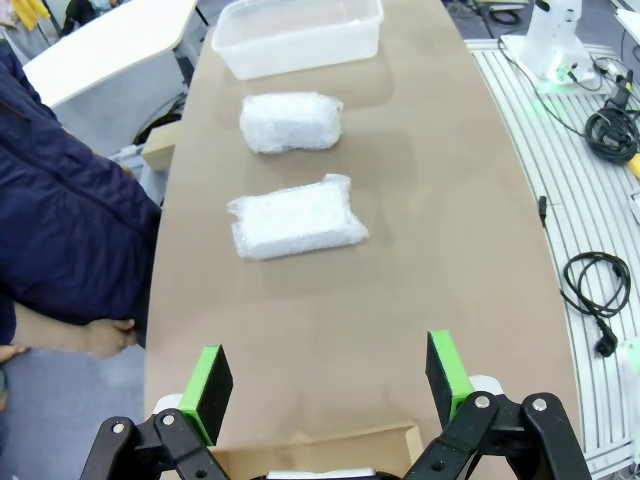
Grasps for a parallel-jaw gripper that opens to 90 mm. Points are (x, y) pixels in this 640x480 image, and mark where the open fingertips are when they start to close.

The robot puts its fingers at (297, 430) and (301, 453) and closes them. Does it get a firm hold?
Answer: No

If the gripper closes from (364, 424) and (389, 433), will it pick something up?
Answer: No

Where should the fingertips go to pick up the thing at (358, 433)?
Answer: [[344, 423], [348, 447]]

